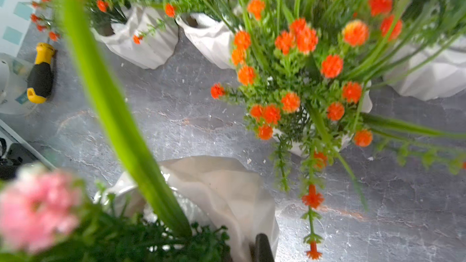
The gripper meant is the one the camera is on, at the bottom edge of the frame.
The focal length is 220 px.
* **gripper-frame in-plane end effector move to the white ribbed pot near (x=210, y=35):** Left by 3.0 cm, up by 6.7 cm
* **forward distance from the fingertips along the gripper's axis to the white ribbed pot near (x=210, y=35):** 18.5 cm
